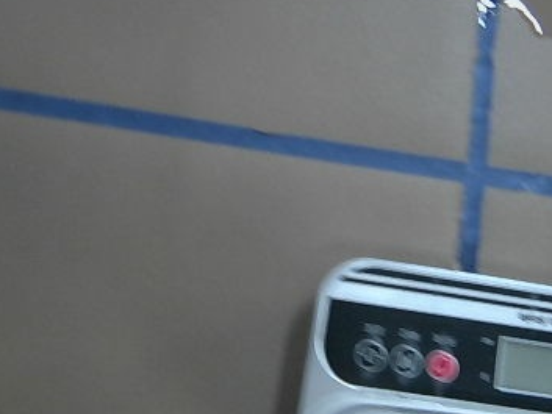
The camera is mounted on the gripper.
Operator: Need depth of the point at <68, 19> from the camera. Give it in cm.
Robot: Roughly 31.7cm.
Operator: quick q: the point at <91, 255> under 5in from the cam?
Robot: No.
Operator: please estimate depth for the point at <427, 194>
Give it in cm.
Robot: Roughly 31.4cm.
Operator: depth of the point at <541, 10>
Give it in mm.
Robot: Roughly 338mm.
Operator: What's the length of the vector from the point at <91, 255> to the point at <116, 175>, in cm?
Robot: Roughly 3.4cm.
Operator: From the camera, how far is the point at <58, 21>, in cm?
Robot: Roughly 31.6cm.
